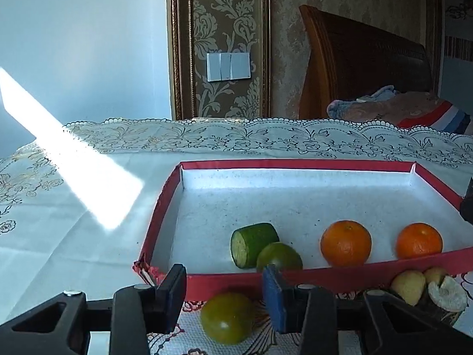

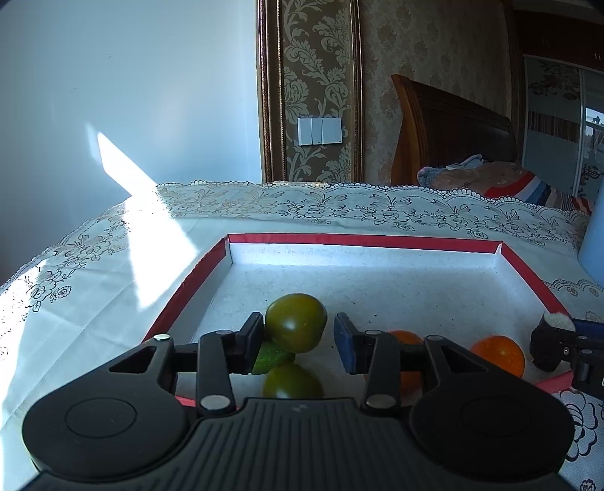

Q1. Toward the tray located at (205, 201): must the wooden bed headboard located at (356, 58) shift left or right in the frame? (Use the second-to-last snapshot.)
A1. left

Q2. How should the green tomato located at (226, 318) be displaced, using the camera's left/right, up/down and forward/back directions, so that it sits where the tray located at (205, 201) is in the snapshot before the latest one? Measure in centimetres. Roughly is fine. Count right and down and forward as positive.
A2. [-2, -7, +17]

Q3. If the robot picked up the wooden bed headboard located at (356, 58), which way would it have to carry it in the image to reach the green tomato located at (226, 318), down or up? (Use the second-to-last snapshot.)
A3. down

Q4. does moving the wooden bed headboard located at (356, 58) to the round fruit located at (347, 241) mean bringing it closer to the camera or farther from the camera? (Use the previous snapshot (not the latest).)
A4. closer

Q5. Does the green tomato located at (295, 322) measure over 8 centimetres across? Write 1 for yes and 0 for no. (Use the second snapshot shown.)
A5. 0

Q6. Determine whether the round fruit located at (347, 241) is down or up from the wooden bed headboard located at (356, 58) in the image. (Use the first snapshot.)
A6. down

